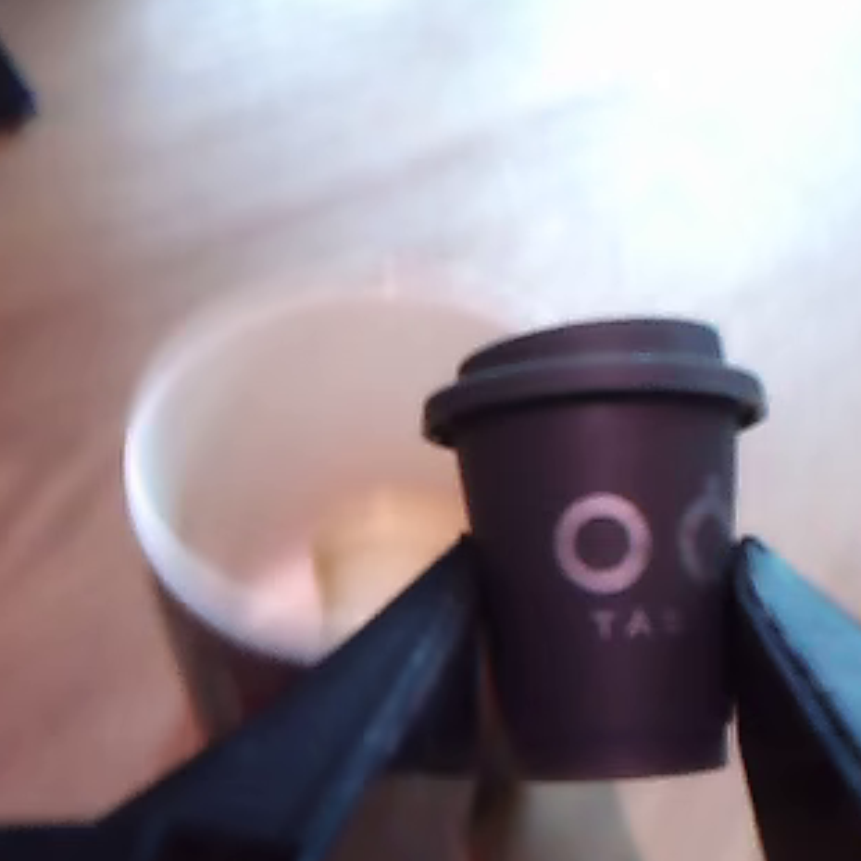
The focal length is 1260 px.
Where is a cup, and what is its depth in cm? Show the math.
Pixel: (592, 431)
Endpoints: (589, 322), (613, 777)
Apparent span = sqrt((613 - 589)^2 + (777 - 322)^2) = 456 px
Actual span: about 4.1 cm
Distance = focal length * actual span / apparent span = 1260 * 4.1 / 456 = 11.3 cm
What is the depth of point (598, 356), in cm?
11.4
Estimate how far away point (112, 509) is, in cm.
29.6
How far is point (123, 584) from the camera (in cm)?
28.1
